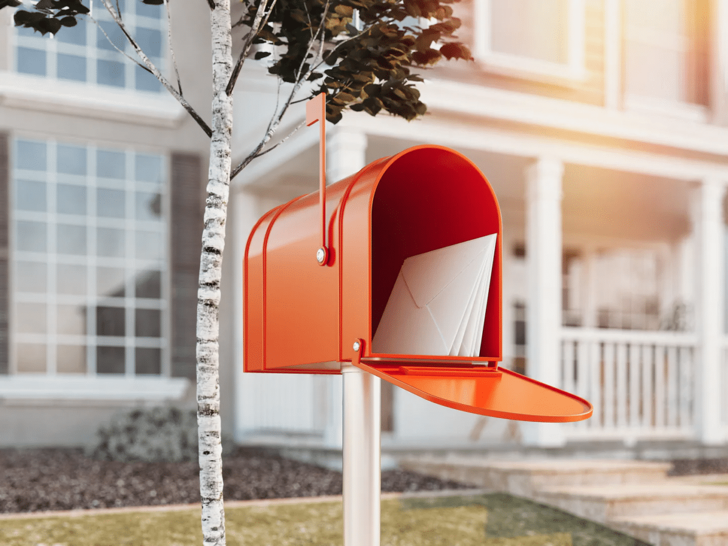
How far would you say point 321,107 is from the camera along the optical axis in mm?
1934

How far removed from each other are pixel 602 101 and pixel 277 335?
6.17 metres

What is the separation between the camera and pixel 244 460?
6.94m

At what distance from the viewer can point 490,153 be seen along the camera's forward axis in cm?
688

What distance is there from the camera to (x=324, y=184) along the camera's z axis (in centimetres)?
191

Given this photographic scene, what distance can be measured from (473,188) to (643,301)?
29.1 feet

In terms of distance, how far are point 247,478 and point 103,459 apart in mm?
1708

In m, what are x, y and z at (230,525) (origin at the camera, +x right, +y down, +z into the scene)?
(-0.69, 1.31, 4.26)

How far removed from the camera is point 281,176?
8.01m

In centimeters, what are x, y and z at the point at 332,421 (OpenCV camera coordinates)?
(-24, 114, 630)

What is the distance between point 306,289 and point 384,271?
1.09 ft

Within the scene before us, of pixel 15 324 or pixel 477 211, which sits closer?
pixel 477 211

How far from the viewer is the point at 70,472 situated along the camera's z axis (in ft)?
19.6

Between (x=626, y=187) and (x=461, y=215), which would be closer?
(x=461, y=215)

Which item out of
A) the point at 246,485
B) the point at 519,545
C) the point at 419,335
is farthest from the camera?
the point at 246,485

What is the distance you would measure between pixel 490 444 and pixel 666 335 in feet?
6.30

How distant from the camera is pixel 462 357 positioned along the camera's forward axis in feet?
6.03

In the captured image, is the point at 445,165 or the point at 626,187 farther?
the point at 626,187

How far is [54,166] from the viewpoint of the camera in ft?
26.3

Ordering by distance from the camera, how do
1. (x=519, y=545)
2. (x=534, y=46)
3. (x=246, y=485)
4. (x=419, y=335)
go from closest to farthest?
(x=419, y=335)
(x=519, y=545)
(x=246, y=485)
(x=534, y=46)

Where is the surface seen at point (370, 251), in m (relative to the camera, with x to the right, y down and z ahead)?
(0.01, -0.05, 1.75)

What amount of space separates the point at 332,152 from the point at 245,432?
349 cm

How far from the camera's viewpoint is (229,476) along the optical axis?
233 inches
